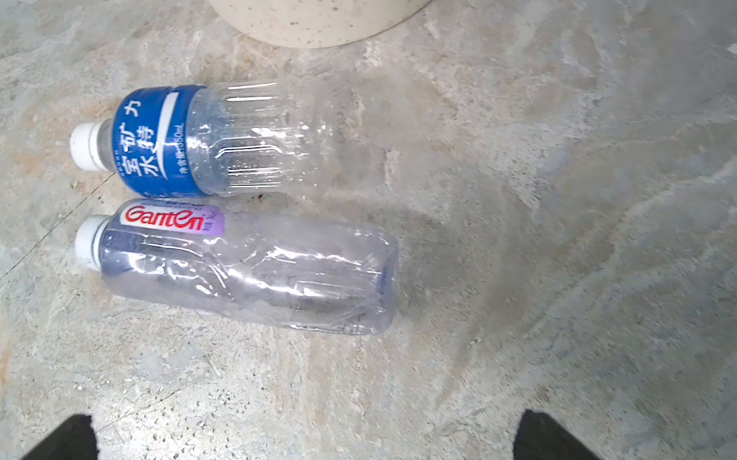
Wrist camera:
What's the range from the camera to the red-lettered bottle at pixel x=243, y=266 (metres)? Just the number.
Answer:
0.212
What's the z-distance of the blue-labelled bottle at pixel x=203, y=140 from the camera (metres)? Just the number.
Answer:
0.217
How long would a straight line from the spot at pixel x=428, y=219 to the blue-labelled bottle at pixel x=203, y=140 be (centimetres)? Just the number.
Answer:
13.3
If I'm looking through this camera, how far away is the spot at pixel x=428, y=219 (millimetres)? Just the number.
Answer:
257
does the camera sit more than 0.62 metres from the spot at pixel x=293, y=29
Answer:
no
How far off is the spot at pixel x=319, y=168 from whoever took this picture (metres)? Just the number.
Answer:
0.270
